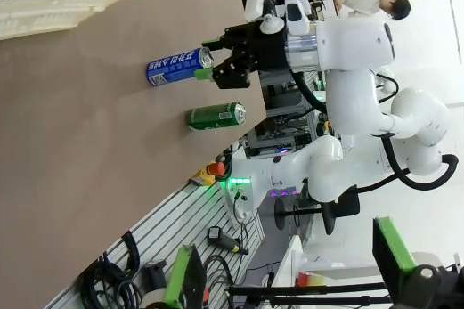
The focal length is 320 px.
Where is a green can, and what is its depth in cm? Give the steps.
Position in the image: (227, 114)
Endpoints: (214, 105), (217, 127)
Size in the image = √((217 − 214)² + (127 − 105)²) = 22 px
Real size ≈ 4.9 cm
Depth = focal length × real size / size in the image = 320 × 4.9 / 22 = 71.3 cm
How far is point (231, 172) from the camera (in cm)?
107.7
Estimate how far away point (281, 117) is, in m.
3.145
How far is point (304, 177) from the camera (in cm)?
106.5
